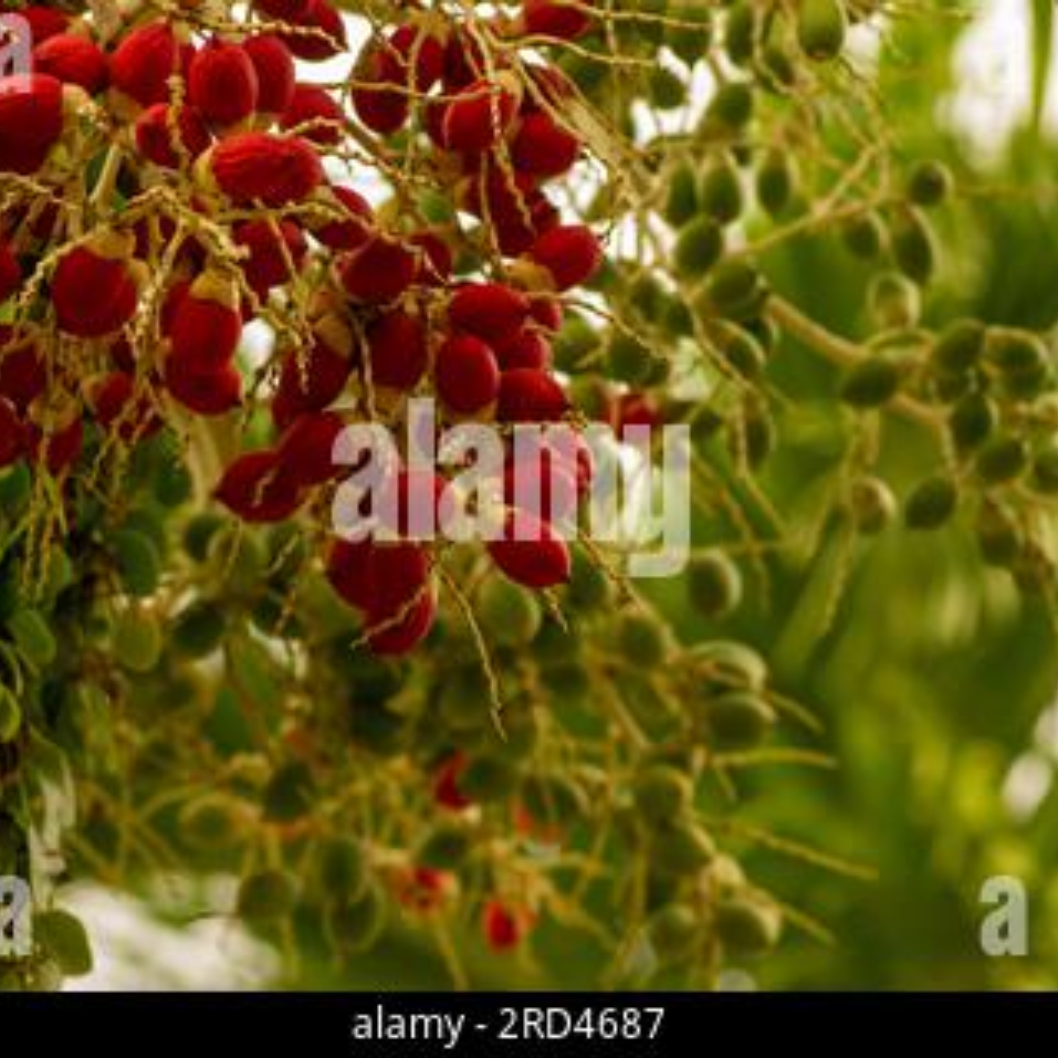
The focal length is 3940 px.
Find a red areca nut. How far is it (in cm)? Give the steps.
Location: (263, 167)
Edges: (203, 160), (323, 174)
Size in the image = √((323 − 203)² + (174 − 160)²) = 121 px
True size ≈ 3.0 cm
Distance = focal length × true size / size in the image = 3940 × 3.0 / 121 = 97.7 cm
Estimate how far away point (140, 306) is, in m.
1.000
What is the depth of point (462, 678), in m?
1.302
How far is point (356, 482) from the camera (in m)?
1.028
